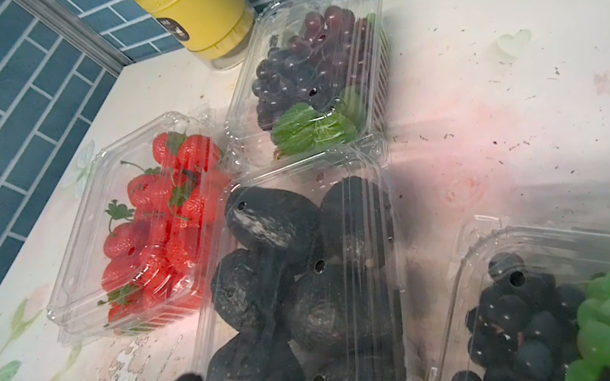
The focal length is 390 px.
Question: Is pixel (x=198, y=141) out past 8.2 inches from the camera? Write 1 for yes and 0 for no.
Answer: 1

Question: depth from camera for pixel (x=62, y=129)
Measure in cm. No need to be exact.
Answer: 80 centimetres

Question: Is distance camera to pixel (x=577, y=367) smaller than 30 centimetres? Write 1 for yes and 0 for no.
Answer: 1

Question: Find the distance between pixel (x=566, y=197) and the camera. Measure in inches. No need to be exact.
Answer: 11 inches

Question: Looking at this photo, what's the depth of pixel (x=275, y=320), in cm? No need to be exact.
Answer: 28 centimetres

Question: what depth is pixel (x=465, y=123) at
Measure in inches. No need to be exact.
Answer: 14 inches

